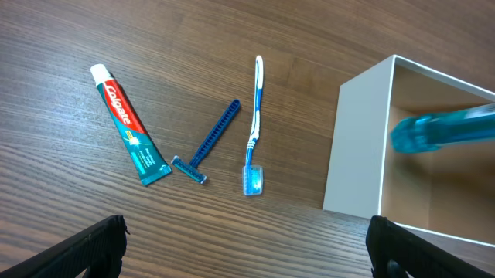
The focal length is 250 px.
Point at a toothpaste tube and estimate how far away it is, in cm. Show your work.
Position in the image: (151, 166)
Edge pixels: (101, 64), (158, 178)
Apparent span = √((158 − 101)² + (178 − 64)²) = 127 px
True span ≈ 14.4 cm
Depth = focal length × true span / apparent span = 250 × 14.4 / 127 = 28.3 cm
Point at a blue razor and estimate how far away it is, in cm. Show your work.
Position in the image: (188, 168)
Edge pixels: (186, 173), (238, 99)
Apparent span = √((238 − 186)² + (173 − 99)²) = 90 px
True span ≈ 11.3 cm
Depth = focal length × true span / apparent span = 250 × 11.3 / 90 = 31.4 cm
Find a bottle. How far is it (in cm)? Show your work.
Position in the image: (423, 132)
Edge pixels: (441, 112), (446, 144)
Apparent span = √((446 − 441)² + (144 − 112)²) = 32 px
True span ≈ 3.4 cm
Depth = focal length × true span / apparent span = 250 × 3.4 / 32 = 26.6 cm
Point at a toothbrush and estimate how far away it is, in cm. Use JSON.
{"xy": [251, 170], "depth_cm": 31.4}
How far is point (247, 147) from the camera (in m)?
0.322
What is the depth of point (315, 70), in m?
0.371
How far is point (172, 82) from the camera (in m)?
0.314
